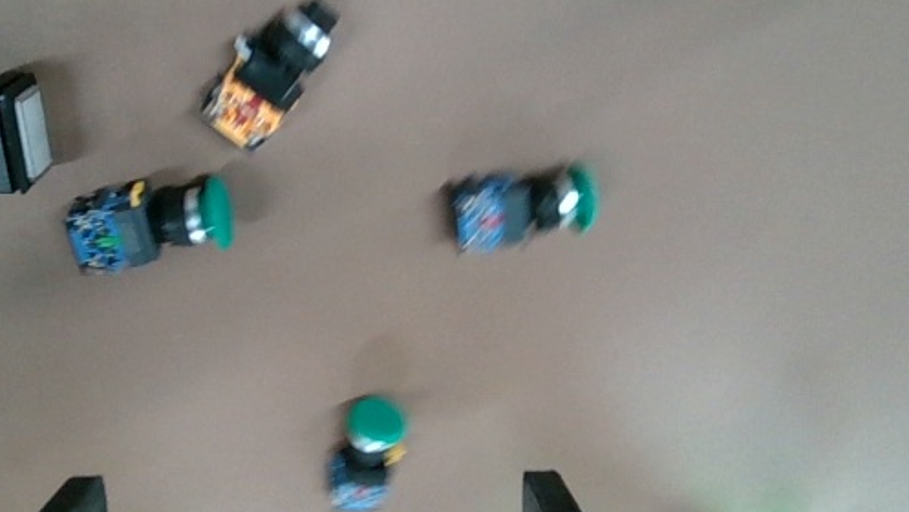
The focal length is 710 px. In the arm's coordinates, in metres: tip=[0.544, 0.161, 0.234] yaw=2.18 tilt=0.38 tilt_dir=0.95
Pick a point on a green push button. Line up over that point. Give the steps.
Green push button: pixel (372, 448)
Where the gripper would land: (276, 138)
Gap right in the image ~ 0.047 m
Gap up in the image ~ -0.201 m
Image right, in the arm's axes = (cos(yaw), sin(yaw)) = (cos(2.18), sin(2.18)) = (-0.572, 0.820)
Image up, in the arm's axes = (-sin(yaw), cos(yaw)) = (-0.820, -0.572)
Move = gap right * image right + gap up * image up = 0.047 * (-0.572, 0.820) + (-0.201) * (-0.820, -0.572) = (0.138, 0.154) m
Goal = tip + move = (0.544, 0.161) + (0.138, 0.154) = (0.682, 0.315) m
Length of the move = sqrt(0.138**2 + 0.154**2) = 0.207 m
Lined up to begin with (within 0.02 m)? 0.207 >= 0.02, so no
